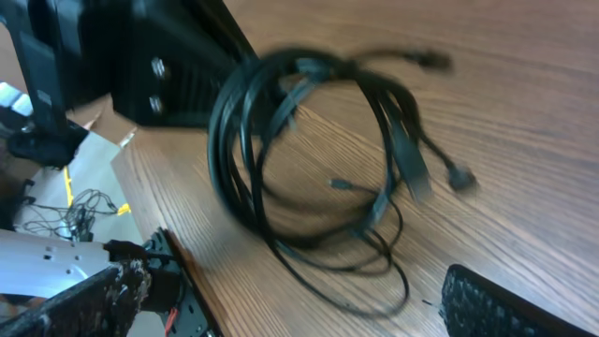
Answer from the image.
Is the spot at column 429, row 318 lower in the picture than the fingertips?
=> yes
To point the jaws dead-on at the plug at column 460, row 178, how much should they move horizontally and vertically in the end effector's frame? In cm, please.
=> right: 20.9; down: 10.3
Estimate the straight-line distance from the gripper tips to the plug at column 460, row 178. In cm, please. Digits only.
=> 36.2
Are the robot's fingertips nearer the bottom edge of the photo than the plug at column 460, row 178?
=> yes
